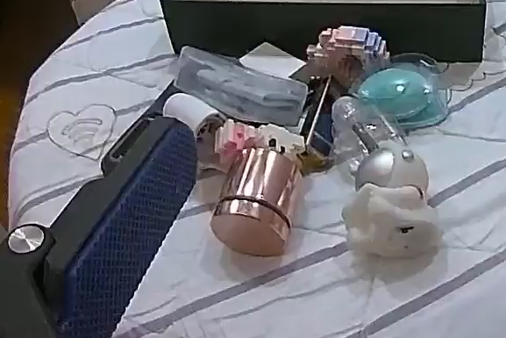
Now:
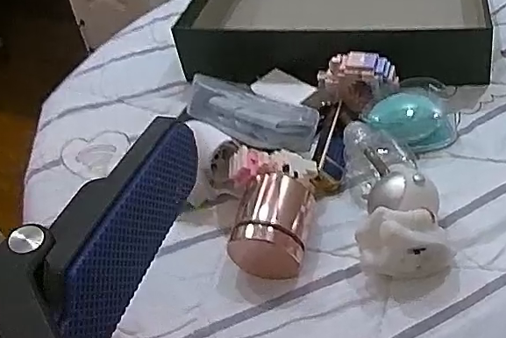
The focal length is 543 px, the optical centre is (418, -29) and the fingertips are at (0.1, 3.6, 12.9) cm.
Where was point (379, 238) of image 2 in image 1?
[366, 215]
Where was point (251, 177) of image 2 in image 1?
[237, 151]
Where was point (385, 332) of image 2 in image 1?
[371, 313]
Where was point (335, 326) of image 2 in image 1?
[320, 305]
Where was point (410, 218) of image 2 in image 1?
[398, 195]
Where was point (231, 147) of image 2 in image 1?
[217, 121]
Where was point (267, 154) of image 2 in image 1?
[253, 127]
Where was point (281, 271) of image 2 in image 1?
[267, 248]
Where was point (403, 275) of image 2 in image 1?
[391, 254]
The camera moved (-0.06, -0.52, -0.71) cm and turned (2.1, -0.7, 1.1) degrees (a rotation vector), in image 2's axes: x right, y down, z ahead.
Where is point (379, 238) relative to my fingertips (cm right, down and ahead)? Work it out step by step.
In image 1: (366, 215)
Lens distortion: too large to triangulate
Estimated depth ~ 27.4 cm
Right of the camera ~ -2.2 cm
Down from the camera ~ 14.7 cm
From the fingertips = (right, down, depth) - fingertips = (-2.2, 14.7, 27.4) - (0.1, 3.6, 12.9) = (-2.3, 11.1, 14.5) cm
Between the fingers? no
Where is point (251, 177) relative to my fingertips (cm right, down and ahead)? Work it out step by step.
In image 1: (237, 151)
Lens distortion: too large to triangulate
Estimated depth ~ 31.4 cm
Right of the camera ~ -10.6 cm
Down from the camera ~ 13.0 cm
From the fingertips = (right, down, depth) - fingertips = (-10.6, 13.0, 31.4) - (0.1, 3.6, 12.9) = (-10.7, 9.4, 18.5) cm
Between the fingers? no
